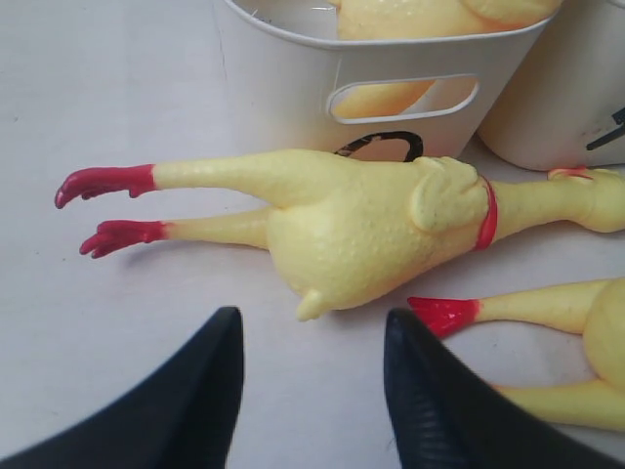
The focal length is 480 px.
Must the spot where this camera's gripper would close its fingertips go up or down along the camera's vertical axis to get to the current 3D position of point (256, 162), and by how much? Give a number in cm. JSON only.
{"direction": "up", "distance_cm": 5.6}

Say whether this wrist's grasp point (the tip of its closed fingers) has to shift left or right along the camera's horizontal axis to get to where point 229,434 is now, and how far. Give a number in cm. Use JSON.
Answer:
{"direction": "left", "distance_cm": 1.9}

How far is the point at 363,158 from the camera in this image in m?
0.282

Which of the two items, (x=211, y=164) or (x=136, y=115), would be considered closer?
(x=211, y=164)

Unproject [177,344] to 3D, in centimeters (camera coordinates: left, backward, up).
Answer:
(7.5, -27.0, -7.3)

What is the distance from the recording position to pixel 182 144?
1.156 ft

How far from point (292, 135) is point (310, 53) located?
0.057m

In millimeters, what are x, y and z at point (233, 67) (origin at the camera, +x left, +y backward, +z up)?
(40, -250, 75)

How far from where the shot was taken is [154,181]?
9.09 inches

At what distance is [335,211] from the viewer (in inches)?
9.17

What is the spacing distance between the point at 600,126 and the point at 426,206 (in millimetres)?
163

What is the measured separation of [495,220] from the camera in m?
0.273

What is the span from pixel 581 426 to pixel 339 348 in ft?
0.449

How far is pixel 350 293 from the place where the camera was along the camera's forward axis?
239mm

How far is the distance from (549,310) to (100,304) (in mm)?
262

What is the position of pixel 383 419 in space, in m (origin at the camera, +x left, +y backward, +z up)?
(-0.039, -0.259, -0.110)

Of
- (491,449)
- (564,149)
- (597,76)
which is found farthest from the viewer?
(564,149)

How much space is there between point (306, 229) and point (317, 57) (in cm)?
8.0

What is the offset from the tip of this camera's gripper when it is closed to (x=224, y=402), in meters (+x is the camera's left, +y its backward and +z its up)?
(0.019, 0.022, -0.006)

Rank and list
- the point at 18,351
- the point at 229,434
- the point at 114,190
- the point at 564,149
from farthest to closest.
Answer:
the point at 564,149 → the point at 18,351 → the point at 114,190 → the point at 229,434

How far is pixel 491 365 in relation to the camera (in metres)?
0.282

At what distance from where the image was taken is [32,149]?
33.5cm

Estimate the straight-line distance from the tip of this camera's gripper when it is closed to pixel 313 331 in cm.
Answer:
16.7

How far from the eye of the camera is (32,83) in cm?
37.0

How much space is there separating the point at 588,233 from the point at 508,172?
0.069 meters

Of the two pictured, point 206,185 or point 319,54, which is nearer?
point 319,54
